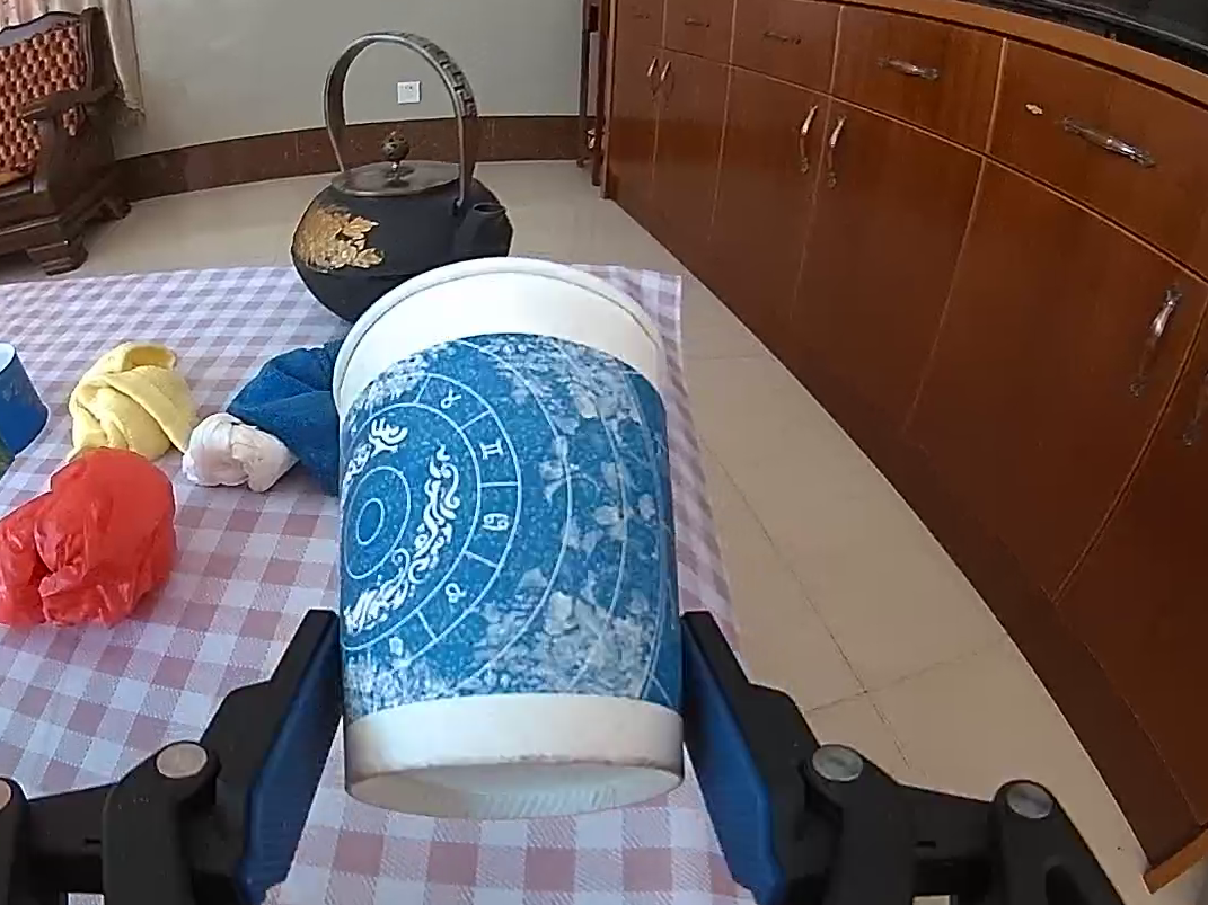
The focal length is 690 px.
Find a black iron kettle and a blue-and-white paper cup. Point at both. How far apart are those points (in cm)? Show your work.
Black iron kettle: pixel (397, 245), depth ≈ 39.7 cm
Blue-and-white paper cup: pixel (506, 549), depth ≈ 9.6 cm
Difference in the image plane ≈ 14.8 cm
Depth difference = 39.7 − 9.6 = 30.1 cm
Straight-line distance = √(difference in the image plane² + depth difference²) = √(14.8² + 30.1²) = 33.5 cm
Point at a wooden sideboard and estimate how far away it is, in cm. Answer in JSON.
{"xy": [1063, 301], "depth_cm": 62.2}
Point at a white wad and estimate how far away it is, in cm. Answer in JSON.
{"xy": [234, 453], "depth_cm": 29.7}
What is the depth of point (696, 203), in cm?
159.0
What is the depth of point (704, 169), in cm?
151.6
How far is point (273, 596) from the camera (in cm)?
26.9
